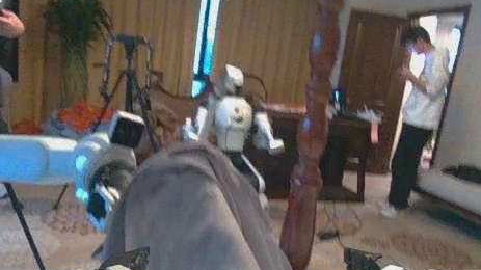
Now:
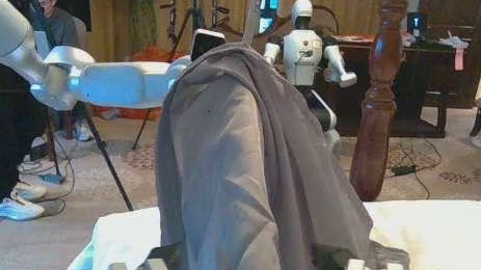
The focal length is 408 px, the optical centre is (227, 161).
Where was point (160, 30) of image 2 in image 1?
[92, 87]
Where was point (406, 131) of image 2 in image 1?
[330, 196]
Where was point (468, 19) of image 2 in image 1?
[380, 95]
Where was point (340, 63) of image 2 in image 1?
[268, 131]
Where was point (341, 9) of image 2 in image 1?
[269, 78]
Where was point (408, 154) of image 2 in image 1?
[332, 219]
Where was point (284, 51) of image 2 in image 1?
[216, 116]
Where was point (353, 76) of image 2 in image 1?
[281, 144]
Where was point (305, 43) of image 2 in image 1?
[236, 110]
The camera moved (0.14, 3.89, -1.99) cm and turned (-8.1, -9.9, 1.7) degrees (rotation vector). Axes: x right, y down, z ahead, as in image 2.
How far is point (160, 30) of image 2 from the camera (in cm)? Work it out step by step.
Same point in image 1: (92, 87)
Lens distortion: small
With the camera's turn undone = (92, 87) rotated by (8.1, 9.9, -1.7) degrees = (161, 33)
Shift in y = 33 - 30 = 3 px, too small to triangulate
Depth ≈ 473.4 cm
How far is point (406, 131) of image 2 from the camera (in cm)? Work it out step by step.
Same point in image 1: (330, 196)
Lens distortion: small
With the camera's turn undone = (330, 196) rotated by (8.1, 9.9, -1.7) degrees = (409, 134)
Shift in x = 409 - 406 = 3 px, too small to triangulate
Depth ≈ 367.7 cm
